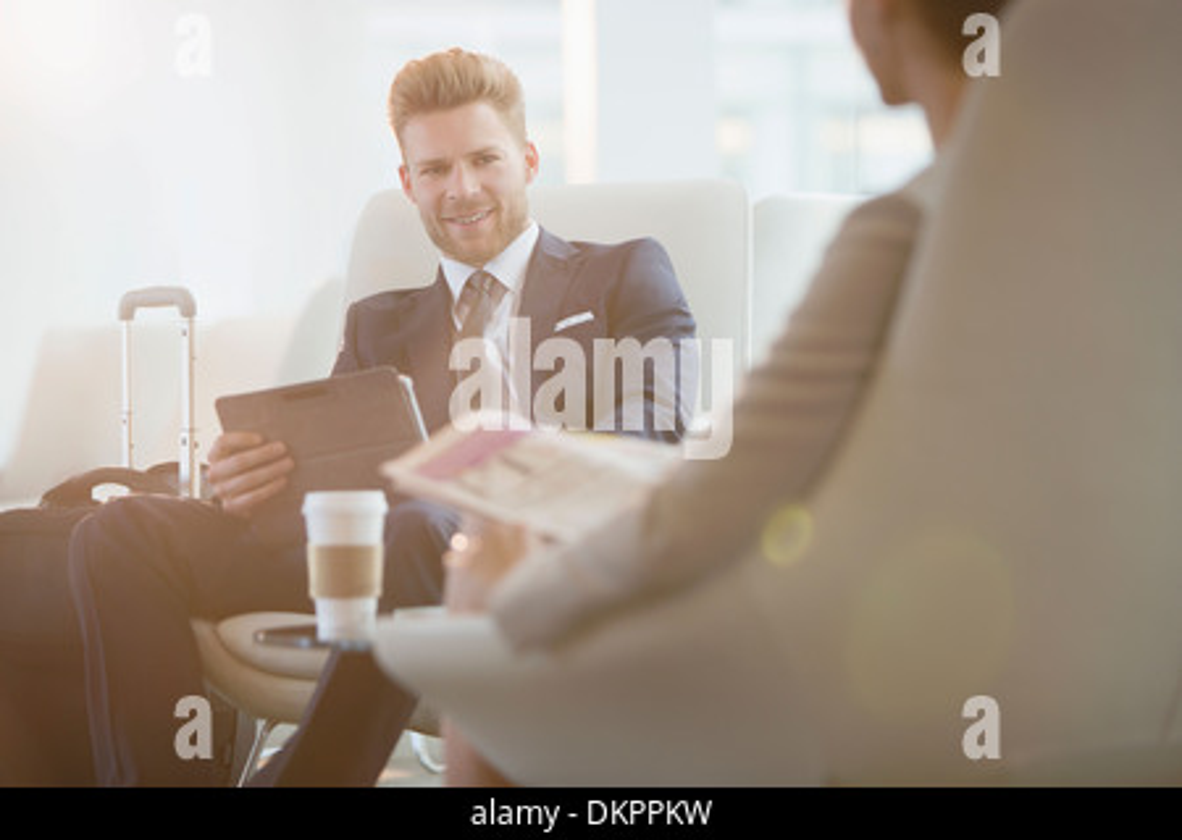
Between the man in suit @ (403, 334) and the tablet computer @ (327, 437), the lens is nearest to the tablet computer.
Of the white armchair @ (416, 261) and the paper coffee cup @ (345, 560), the one in front from the camera's view is the paper coffee cup.
The range from the camera to pixel (537, 494) is 6.1 feet.
The range from the camera to pixel (1159, 93) is 5.7 feet.
